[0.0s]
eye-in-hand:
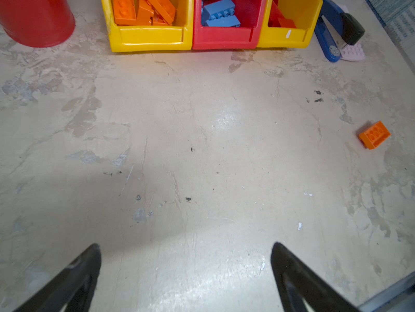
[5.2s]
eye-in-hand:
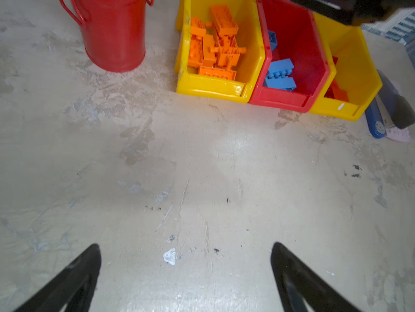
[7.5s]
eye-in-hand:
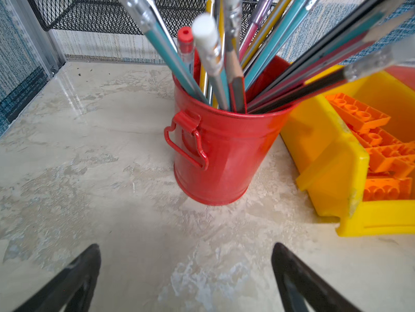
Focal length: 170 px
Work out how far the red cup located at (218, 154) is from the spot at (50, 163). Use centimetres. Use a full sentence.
Taking depth into account, the red cup located at (218, 154) and the spot at (50, 163) are 20.3cm apart.

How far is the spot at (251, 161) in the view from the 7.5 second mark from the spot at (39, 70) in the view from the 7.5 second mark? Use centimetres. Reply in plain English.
Straight-line distance, the spot at (251, 161) in the view from the 7.5 second mark to the spot at (39, 70) in the view from the 7.5 second mark: 46.9cm.

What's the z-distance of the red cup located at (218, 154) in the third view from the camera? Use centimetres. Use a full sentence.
Seen from the camera, the red cup located at (218, 154) in the third view lies at a depth of 12.6cm.

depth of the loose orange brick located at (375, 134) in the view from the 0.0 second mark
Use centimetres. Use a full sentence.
Relative to the camera, the loose orange brick located at (375, 134) in the view from the 0.0 second mark sits at a depth of 37.1cm.

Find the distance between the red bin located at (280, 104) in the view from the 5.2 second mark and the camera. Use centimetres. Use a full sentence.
The camera sees the red bin located at (280, 104) in the view from the 5.2 second mark at a depth of 31.2cm.

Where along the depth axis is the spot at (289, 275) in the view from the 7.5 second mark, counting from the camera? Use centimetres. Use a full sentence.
The estimated depth of the spot at (289, 275) in the view from the 7.5 second mark from the camera is 9.1cm.

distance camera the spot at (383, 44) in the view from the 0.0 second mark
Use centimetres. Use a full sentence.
Relative to the camera, the spot at (383, 44) in the view from the 0.0 second mark sits at a depth of 52.3cm.

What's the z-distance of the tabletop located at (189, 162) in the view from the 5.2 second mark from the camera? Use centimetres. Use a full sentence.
The tabletop located at (189, 162) in the view from the 5.2 second mark is at a depth of 26.0cm.

